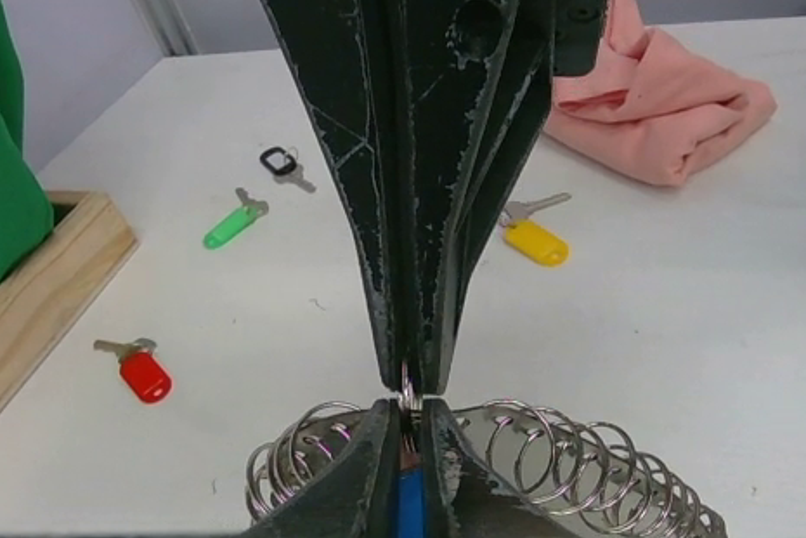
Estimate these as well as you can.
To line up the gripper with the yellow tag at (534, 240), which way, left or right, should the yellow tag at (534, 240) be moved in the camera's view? left
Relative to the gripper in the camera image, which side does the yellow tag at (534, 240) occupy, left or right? right
